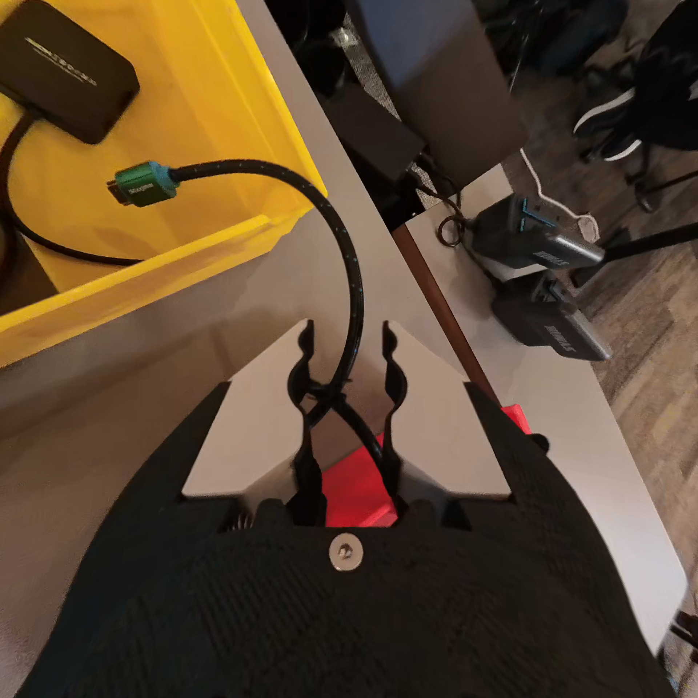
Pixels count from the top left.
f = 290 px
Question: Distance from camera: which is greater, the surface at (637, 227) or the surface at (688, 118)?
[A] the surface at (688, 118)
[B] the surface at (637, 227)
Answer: [B] the surface at (637, 227)

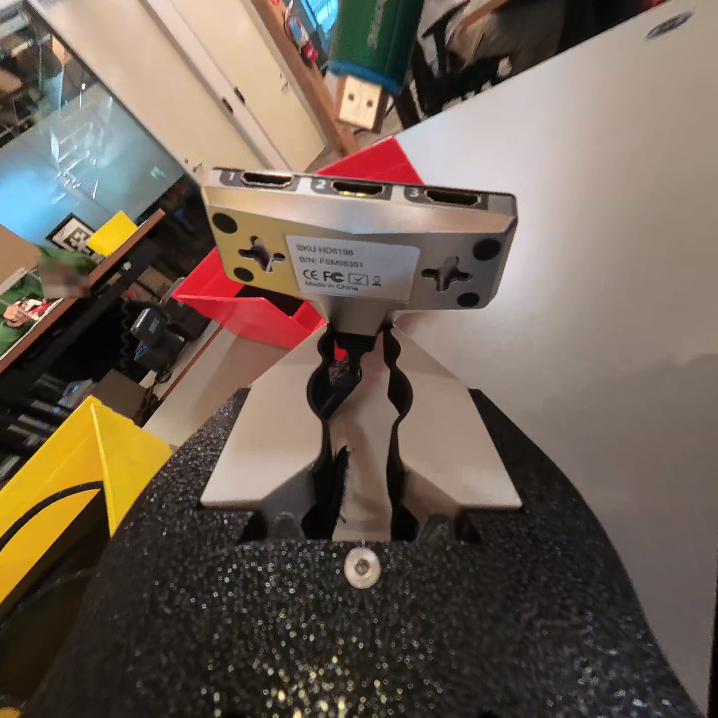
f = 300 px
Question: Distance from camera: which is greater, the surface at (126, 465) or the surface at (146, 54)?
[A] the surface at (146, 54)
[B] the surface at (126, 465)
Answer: [A] the surface at (146, 54)

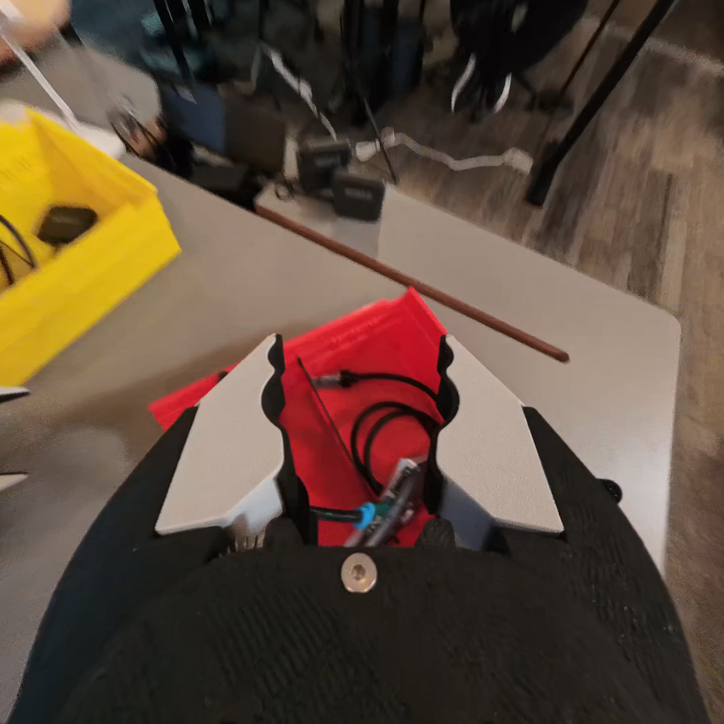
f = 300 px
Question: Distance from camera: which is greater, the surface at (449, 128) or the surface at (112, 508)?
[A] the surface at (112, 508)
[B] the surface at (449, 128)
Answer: [B] the surface at (449, 128)

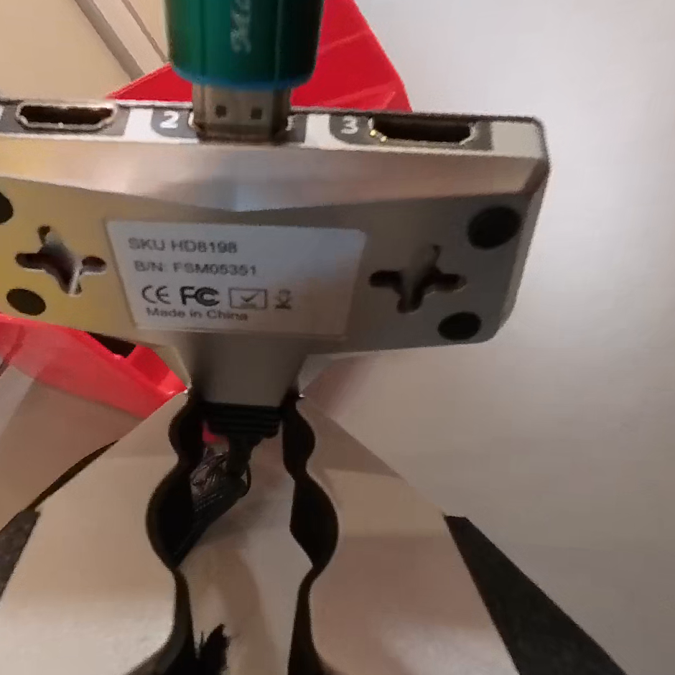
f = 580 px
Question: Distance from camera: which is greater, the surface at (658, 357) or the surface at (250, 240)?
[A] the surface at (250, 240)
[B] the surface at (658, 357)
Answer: [B] the surface at (658, 357)

